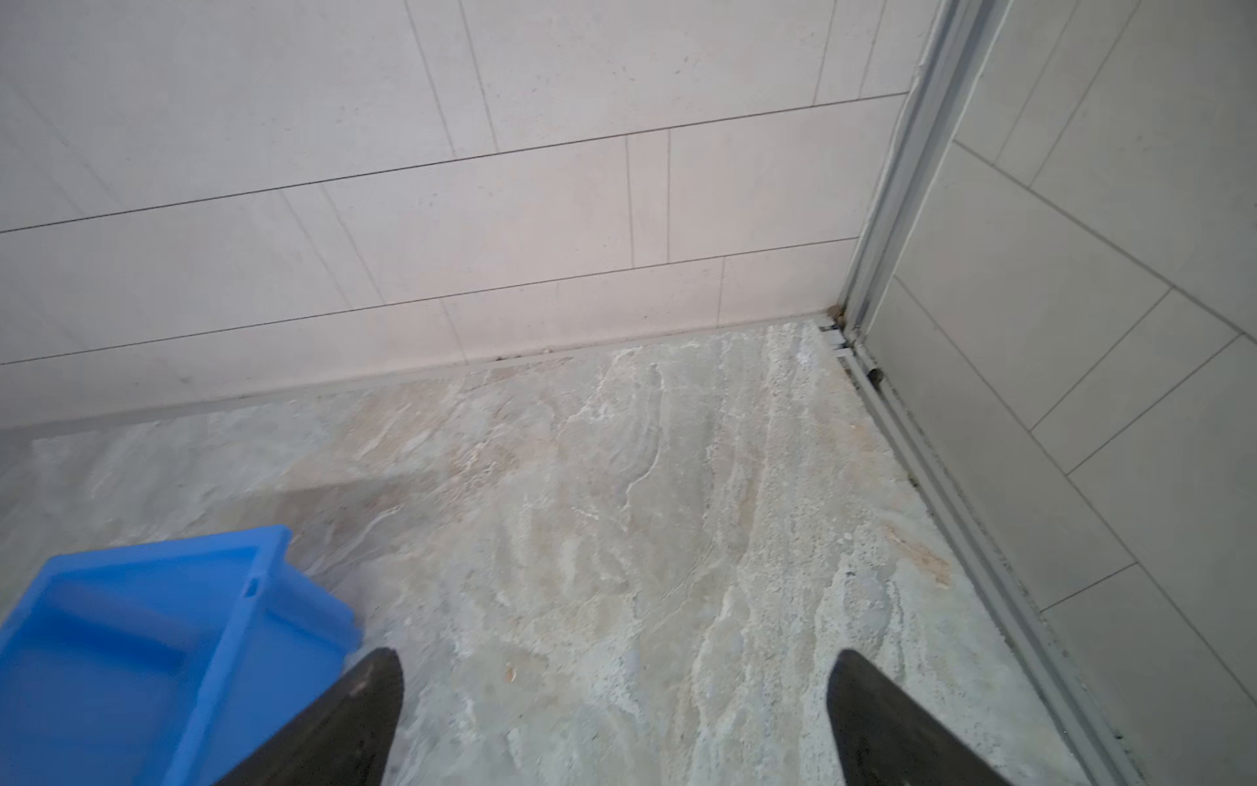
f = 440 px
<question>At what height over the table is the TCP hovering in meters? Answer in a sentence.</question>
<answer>The tips are 0.237 m up.</answer>
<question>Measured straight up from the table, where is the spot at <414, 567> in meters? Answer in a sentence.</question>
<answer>Its height is 0.000 m.</answer>
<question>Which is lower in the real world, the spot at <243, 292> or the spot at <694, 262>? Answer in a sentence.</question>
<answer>The spot at <694, 262> is lower.</answer>
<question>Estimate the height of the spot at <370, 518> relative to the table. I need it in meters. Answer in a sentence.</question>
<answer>It's 0.000 m up.</answer>
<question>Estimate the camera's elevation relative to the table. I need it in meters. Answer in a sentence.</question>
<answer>It's 0.342 m up.</answer>
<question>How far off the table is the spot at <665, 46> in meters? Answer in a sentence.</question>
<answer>It's 0.252 m up.</answer>
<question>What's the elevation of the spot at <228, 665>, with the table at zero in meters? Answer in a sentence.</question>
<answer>It's 0.109 m up.</answer>
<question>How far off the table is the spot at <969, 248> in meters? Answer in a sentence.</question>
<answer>It's 0.117 m up.</answer>
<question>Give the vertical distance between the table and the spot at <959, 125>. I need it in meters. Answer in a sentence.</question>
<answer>It's 0.182 m up.</answer>
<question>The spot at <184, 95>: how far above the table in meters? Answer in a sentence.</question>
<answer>It's 0.274 m up.</answer>
